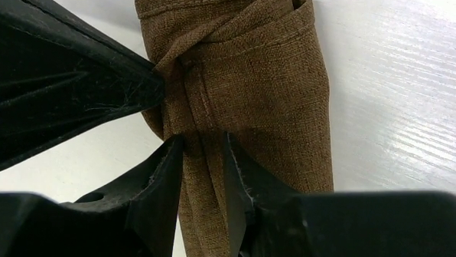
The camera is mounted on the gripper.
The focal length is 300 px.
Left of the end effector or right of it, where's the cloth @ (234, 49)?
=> right
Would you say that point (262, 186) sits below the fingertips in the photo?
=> yes
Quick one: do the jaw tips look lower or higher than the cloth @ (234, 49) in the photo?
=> lower
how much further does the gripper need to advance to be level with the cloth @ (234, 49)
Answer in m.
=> approx. 0.027 m
